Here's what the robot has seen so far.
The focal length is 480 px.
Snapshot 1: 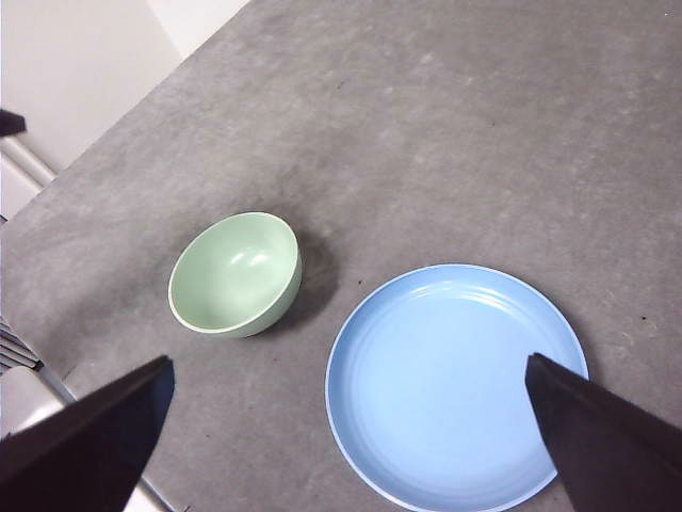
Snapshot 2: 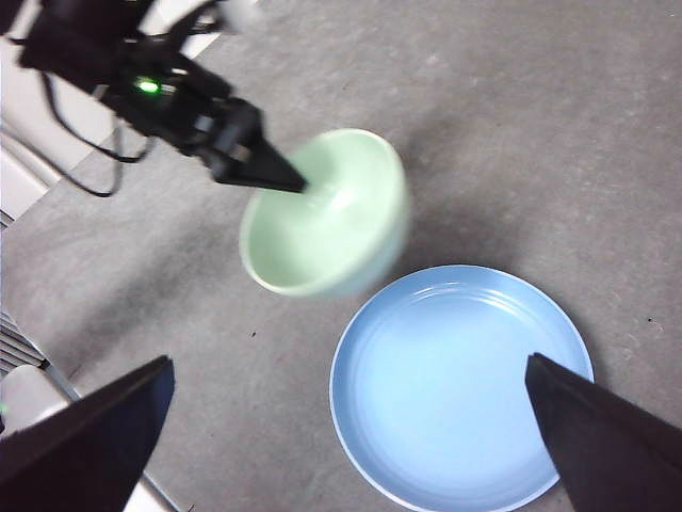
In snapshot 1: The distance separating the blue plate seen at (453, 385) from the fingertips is 289 millimetres.
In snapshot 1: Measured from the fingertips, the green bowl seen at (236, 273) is 417 millimetres away.
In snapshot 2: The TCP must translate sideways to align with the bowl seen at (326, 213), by 21 millimetres left.
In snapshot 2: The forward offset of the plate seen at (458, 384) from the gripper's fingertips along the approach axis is 220 millimetres.
